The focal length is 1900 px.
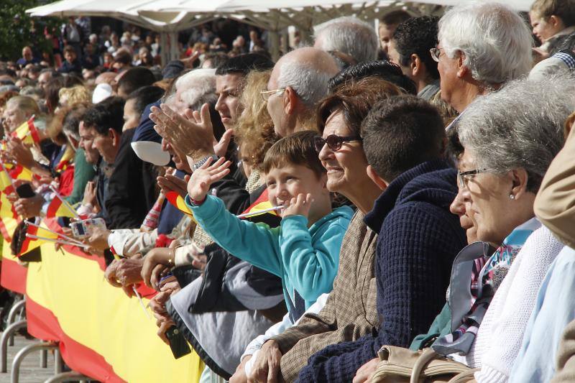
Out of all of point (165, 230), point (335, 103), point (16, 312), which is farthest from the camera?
point (16, 312)

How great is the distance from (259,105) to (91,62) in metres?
40.7

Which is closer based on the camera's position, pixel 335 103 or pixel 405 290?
pixel 405 290

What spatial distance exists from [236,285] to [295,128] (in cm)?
117

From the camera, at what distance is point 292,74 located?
885 centimetres

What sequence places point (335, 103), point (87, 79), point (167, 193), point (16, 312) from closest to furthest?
point (335, 103), point (167, 193), point (16, 312), point (87, 79)

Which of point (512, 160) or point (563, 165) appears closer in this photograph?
point (563, 165)

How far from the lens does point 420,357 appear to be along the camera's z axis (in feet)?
15.1

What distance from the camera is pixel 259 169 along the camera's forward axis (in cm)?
868

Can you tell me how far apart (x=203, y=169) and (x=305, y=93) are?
131 cm

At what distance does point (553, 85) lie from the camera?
16.7 ft

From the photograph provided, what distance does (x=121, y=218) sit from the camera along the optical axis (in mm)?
11906

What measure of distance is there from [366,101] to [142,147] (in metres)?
3.64

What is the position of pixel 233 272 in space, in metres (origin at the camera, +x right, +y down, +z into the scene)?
(-0.22, 0.34, 7.93)

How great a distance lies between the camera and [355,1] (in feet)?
82.8

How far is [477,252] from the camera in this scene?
4988 mm

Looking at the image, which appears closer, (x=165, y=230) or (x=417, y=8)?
(x=165, y=230)

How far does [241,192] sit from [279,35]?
2521cm

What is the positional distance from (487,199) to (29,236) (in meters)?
7.19

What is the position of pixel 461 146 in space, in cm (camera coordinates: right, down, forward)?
(50, -13, 541)

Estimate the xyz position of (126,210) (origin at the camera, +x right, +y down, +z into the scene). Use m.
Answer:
(-1.02, 0.12, 12.00)

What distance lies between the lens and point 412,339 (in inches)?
204

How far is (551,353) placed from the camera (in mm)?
3758
